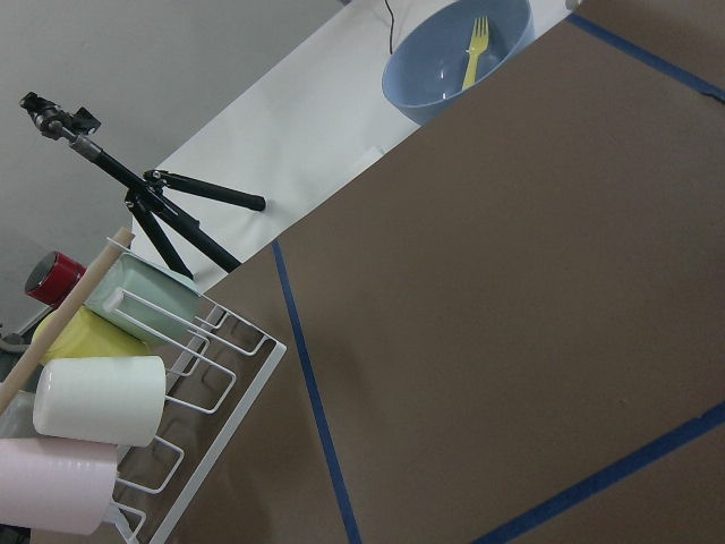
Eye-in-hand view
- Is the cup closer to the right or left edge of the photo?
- Left.
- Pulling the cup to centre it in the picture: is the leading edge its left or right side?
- Right.
